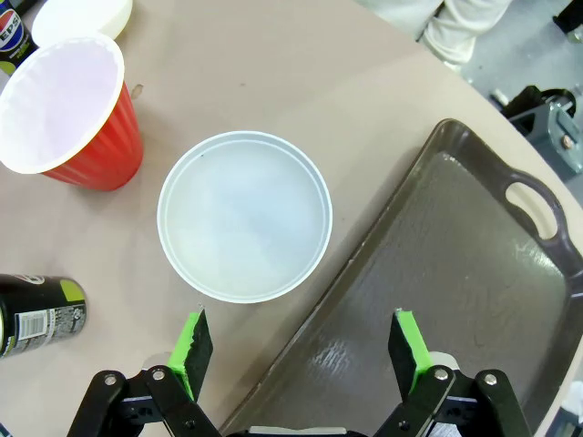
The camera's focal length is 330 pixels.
The estimated distance from pixel [496, 97] to the bowl at [245, 216] is 1309 mm.
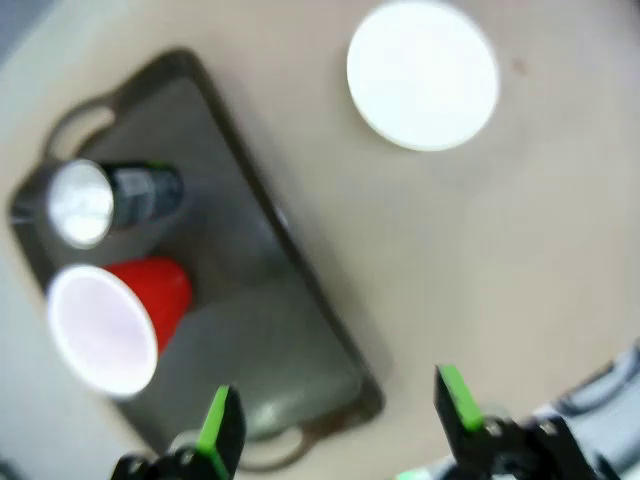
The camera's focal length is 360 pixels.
The estimated distance from the can at [141, 191] to pixel [595, 435] is 865 mm.
